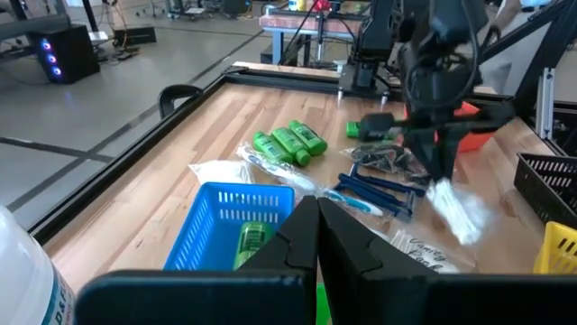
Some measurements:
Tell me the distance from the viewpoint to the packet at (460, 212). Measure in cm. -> Estimated at 34.2 centimeters.
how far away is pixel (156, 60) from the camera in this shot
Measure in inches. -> Its depth is about 160.4 inches.
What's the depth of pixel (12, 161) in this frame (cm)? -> The depth is 203.1 centimeters.
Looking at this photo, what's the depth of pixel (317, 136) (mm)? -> About 532 millimeters from the camera.
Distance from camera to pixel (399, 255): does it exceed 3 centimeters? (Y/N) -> Y.
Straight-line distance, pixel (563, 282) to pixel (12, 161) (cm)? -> ~281.9 centimeters
